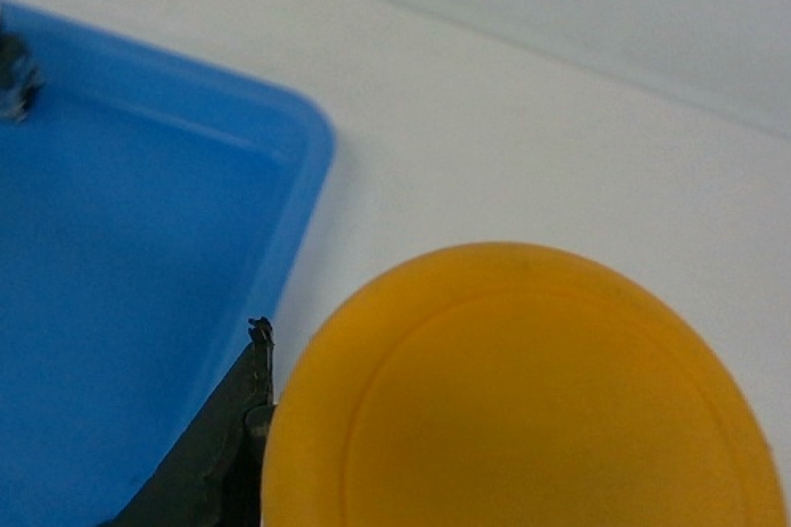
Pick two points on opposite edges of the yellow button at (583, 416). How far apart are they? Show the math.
Real size ≈ 4.9 cm
Edge pixels: (274, 416), (753, 416)
Size in the image = 753 - 274 = 479 px
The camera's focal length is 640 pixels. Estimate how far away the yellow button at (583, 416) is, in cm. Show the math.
Distance = focal length × real size / size in the image = 640 × 4.9 / 479 = 6.5 cm
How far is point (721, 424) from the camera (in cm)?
6.2
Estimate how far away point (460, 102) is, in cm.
39.3
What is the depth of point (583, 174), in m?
0.38
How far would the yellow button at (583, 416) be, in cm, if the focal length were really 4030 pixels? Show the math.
Distance = focal length × real size / size in the image = 4030 × 4.9 / 479 = 41.2 cm
